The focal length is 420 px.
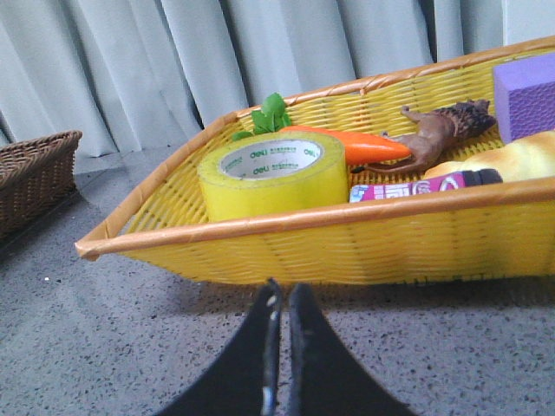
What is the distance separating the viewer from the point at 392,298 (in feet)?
0.783

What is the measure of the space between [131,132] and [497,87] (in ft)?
1.790

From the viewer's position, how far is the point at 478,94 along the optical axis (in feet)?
1.307

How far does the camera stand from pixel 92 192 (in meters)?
0.549

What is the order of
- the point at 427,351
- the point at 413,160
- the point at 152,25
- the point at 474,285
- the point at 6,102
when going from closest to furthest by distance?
the point at 427,351, the point at 474,285, the point at 413,160, the point at 152,25, the point at 6,102

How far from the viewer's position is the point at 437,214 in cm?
18.2

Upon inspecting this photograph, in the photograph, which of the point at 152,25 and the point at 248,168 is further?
the point at 152,25

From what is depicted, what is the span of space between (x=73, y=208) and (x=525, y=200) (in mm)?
487

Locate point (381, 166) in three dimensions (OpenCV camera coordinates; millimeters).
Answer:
(86, -27, 361)

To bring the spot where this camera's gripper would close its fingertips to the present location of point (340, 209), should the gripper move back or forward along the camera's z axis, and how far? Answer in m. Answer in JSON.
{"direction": "forward", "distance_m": 0.072}

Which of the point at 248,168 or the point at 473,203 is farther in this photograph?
the point at 248,168

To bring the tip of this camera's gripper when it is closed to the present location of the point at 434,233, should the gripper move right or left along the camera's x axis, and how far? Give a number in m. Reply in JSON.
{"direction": "right", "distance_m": 0.069}

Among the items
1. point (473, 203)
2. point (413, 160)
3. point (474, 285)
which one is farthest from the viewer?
point (413, 160)

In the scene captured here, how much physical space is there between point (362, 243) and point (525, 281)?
0.303 feet

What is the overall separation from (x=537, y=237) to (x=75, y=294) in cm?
31.0

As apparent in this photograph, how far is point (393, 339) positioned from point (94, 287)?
0.765ft

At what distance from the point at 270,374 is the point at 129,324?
0.232 meters

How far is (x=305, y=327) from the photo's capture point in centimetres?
8.8

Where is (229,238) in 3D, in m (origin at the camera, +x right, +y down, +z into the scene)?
(-0.026, 0.020, 0.217)

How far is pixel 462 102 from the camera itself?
0.377 m

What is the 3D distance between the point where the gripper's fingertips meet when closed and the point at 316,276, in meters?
0.129

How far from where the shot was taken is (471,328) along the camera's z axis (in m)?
0.207

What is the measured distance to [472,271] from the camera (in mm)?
217

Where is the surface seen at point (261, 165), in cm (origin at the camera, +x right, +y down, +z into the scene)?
(-1.7, -2.8, 36.2)

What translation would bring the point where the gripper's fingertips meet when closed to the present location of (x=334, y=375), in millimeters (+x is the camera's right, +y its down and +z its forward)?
(8, -2, -46)

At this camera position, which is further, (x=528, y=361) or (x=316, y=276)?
(x=316, y=276)

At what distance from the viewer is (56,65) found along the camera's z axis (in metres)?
0.664
